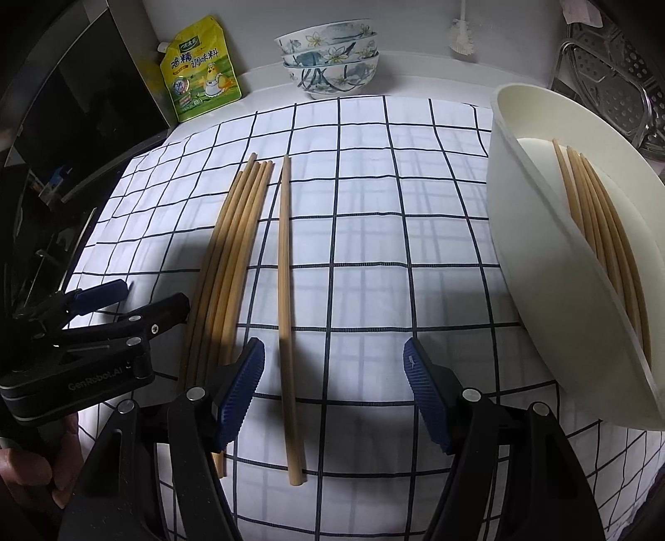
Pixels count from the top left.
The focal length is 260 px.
Input: Estimate the real-world distance between the white holder seen at (x=536, y=266) and the lone chopstick seen at (x=286, y=266). [millimeters]
Output: 135 mm.
Input: distance the point at (x=272, y=418) and the point at (x=393, y=100)
[millimeters]
Output: 283 mm.
Input: So how far away from us is the white holder seen at (x=536, y=266) in this picture in millimeters?
Output: 84 mm.
Input: which is nearer, the point at (x=308, y=154) or the point at (x=390, y=323)
Output: The point at (x=390, y=323).
